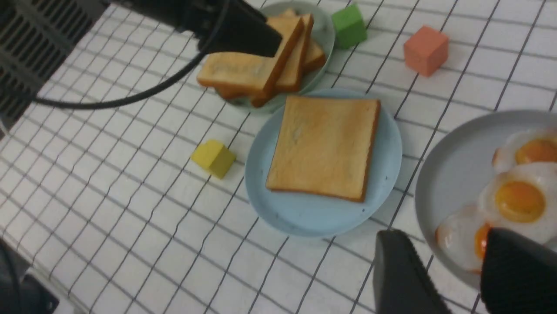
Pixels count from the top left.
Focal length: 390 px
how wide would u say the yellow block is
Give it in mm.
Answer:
49
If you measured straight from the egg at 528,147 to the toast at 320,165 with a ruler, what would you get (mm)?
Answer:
207
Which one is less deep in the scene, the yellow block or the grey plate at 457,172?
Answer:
grey plate
